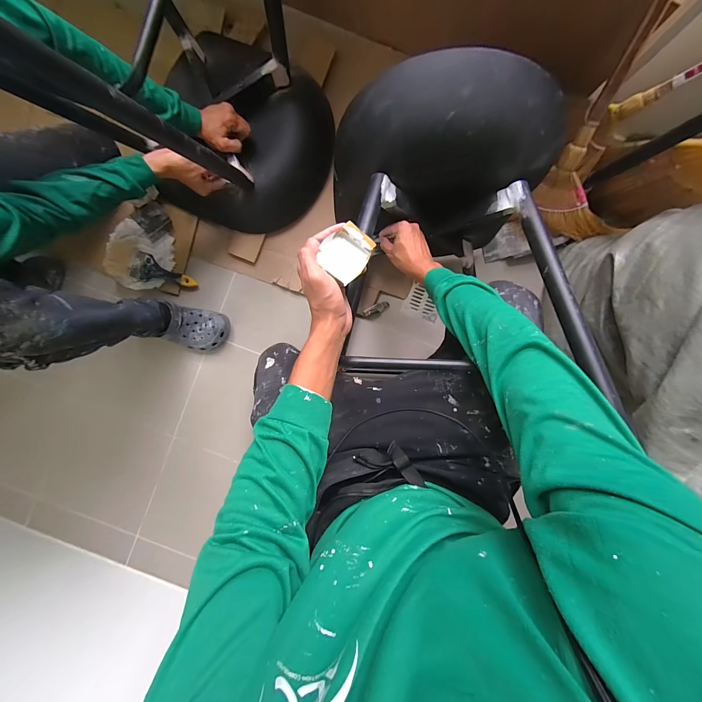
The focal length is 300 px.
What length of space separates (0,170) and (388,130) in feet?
2.566

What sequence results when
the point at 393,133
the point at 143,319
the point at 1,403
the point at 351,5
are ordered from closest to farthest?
1. the point at 393,133
2. the point at 143,319
3. the point at 351,5
4. the point at 1,403

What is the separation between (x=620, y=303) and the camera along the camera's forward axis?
58.8 centimetres

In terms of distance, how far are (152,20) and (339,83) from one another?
0.550m

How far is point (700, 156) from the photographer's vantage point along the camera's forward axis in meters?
0.573

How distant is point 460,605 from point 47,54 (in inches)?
23.74

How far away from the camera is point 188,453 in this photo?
2.807 feet

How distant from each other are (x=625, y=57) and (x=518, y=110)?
284mm

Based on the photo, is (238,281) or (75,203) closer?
(75,203)

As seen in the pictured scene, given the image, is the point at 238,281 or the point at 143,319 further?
the point at 238,281

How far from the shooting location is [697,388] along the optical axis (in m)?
0.443

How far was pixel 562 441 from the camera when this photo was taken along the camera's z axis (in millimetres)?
264

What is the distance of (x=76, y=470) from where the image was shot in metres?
0.885

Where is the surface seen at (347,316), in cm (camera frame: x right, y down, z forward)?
(-0.5, -4.5, 40.1)

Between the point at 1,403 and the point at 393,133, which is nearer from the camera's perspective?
the point at 393,133

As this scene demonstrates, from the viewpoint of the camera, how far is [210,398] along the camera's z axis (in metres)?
0.854

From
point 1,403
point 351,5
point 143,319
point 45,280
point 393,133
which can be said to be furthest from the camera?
point 1,403

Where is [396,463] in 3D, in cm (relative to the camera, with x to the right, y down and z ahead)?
(7.1, 17.5, 47.1)

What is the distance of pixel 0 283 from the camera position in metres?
0.419

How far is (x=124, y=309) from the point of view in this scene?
56.6 cm

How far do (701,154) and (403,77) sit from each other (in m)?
0.595

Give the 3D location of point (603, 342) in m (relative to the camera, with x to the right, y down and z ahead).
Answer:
(0.536, -0.018, 0.646)

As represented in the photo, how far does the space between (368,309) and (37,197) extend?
0.669 m
